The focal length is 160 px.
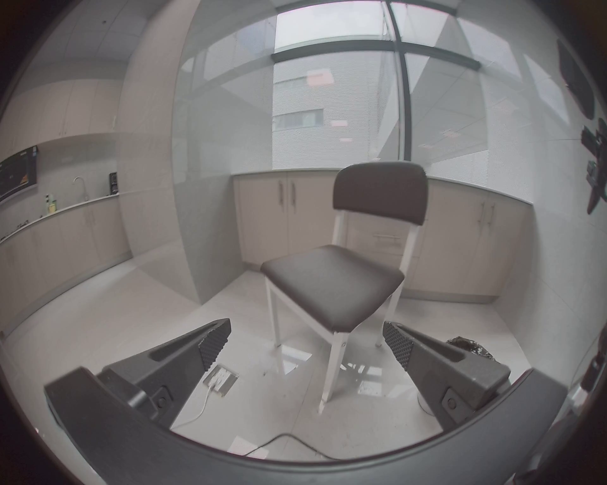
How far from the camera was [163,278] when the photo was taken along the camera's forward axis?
1.021 metres

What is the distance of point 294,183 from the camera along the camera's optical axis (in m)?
0.946

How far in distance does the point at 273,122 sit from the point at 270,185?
889mm

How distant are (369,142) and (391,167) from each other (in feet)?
2.993

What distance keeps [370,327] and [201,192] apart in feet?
3.995

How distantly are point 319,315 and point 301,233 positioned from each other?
738 mm

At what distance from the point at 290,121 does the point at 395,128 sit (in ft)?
3.065

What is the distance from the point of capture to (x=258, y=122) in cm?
116.7

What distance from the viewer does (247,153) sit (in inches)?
44.63

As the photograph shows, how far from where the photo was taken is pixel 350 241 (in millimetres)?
957

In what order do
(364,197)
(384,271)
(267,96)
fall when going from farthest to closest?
(267,96) > (364,197) > (384,271)

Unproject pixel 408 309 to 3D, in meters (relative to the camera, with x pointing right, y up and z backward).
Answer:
(0.676, -0.431, -0.898)

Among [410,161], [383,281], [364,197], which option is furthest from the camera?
[410,161]

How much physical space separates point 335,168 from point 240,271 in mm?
1043

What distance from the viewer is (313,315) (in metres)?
0.349

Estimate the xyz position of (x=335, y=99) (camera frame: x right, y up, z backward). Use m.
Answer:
(0.274, 1.238, -1.115)

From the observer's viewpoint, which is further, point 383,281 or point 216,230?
point 216,230

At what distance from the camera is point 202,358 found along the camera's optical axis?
0.200 ft

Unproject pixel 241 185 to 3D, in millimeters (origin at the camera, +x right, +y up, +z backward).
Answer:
(-432, 394, -1055)

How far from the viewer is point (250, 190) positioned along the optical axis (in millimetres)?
1042

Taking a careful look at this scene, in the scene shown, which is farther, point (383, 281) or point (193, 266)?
point (193, 266)

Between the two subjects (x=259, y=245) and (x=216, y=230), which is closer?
(x=216, y=230)

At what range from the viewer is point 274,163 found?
1.497m
